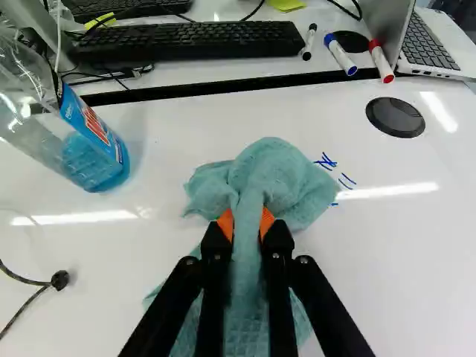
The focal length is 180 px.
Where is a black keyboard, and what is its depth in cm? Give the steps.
Pixel: (186, 39)
Endpoints: (69, 50), (300, 35)
Span in the image = √((300 - 69)² + (50 - 35)²) = 231 px
Real span ≈ 44.0 cm
Distance = focal length · real span / span in the image = 180 · 44.0 / 231 = 34.3 cm
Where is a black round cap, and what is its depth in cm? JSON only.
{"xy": [396, 117], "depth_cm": 27.5}
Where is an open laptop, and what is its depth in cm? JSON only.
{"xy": [439, 44], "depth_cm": 34.7}
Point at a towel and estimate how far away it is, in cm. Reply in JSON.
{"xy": [271, 174], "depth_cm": 16.8}
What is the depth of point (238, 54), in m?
0.34
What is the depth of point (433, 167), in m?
0.24
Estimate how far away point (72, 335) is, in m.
0.16
